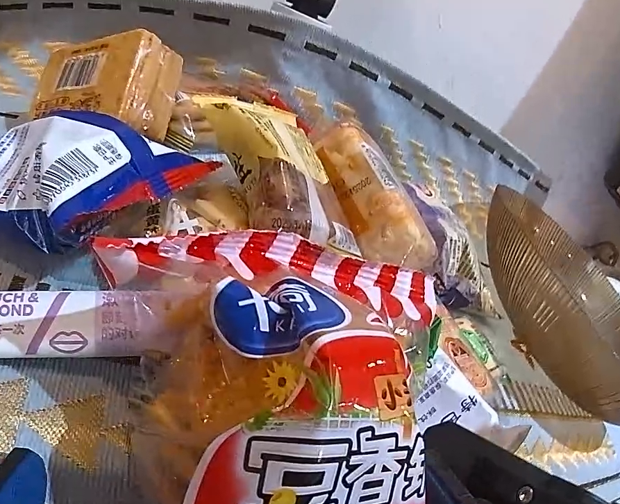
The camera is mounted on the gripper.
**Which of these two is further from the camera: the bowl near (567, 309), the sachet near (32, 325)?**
the bowl

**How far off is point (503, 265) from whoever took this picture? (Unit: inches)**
11.9 inches

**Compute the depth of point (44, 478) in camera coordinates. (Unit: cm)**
8.6 centimetres

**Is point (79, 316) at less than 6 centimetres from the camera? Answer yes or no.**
no

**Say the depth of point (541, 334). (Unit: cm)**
26.8 centimetres

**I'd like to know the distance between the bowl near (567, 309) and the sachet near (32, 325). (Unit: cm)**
28.9 centimetres

